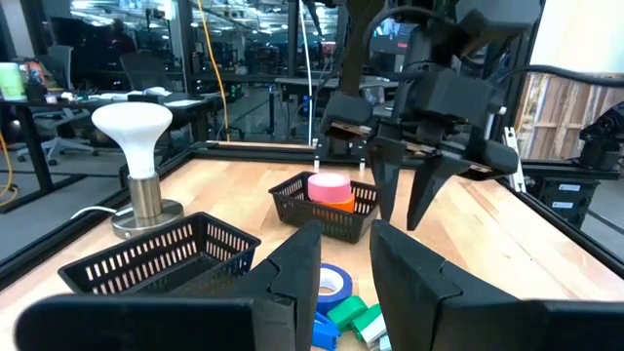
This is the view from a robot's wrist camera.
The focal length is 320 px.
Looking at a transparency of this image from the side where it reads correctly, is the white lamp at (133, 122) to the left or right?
Left.
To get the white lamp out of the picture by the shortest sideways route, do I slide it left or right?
Left.
